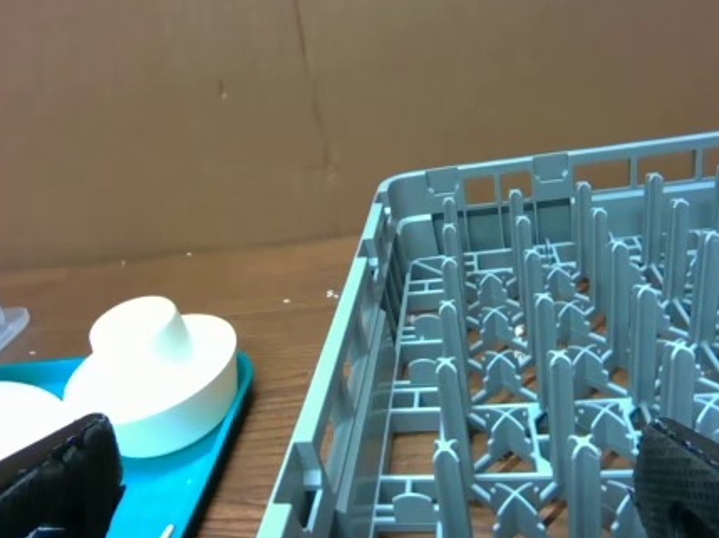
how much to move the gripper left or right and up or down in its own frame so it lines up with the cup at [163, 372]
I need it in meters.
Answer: Shift 0.136 meters to the left and 0.145 meters down.
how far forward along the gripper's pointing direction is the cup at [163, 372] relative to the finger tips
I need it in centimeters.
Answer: Still 20.7 centimeters.
